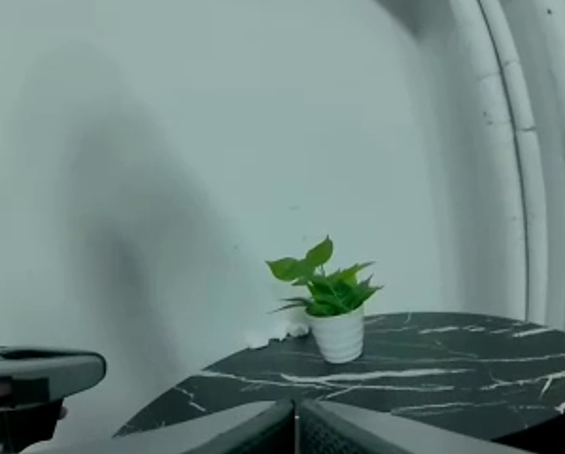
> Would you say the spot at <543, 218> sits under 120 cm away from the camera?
yep
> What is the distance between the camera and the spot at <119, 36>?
approx. 52.9 cm
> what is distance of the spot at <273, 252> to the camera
approx. 65.0 cm
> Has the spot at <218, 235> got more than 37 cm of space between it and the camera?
yep
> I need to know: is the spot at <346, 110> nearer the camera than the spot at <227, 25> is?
nope
